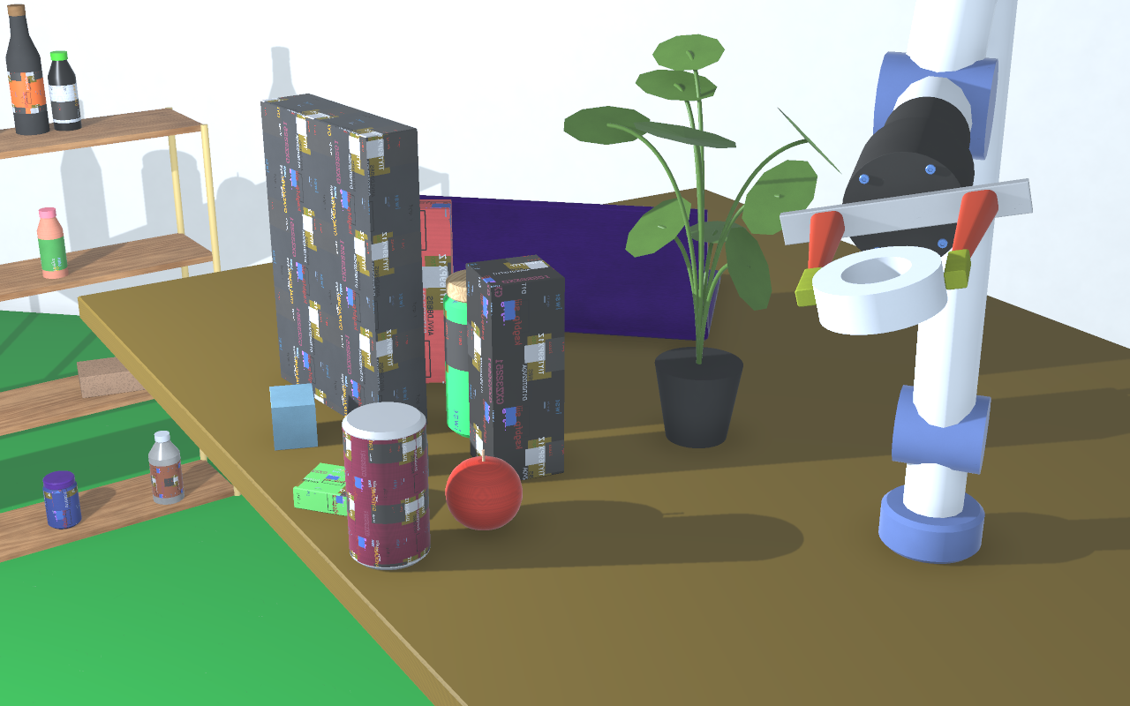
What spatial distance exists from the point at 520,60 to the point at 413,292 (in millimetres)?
2301

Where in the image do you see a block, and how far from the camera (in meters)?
[293,416], 1.354 meters

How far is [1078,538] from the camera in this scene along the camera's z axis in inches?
47.73

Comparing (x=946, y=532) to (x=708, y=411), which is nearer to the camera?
(x=946, y=532)

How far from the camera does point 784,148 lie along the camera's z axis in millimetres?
1335

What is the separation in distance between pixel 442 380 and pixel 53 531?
5.420 feet

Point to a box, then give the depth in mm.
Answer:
(345, 251), 1353 mm

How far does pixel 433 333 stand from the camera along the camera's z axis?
4.893 feet

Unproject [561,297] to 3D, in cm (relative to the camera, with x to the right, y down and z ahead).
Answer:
(-0.3, -4.8, 125.7)

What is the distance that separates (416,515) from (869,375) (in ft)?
1.96

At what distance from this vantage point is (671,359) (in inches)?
54.24

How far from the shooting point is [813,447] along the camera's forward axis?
1.37 metres

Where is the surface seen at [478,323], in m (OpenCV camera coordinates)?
(-0.077, -0.026, 1.276)

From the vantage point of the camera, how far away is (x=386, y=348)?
4.454 ft

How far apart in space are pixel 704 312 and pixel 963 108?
49.6 centimetres

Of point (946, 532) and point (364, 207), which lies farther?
point (364, 207)

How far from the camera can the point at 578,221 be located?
150.1 centimetres

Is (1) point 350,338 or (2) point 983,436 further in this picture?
(1) point 350,338

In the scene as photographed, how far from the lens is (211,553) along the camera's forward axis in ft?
9.23
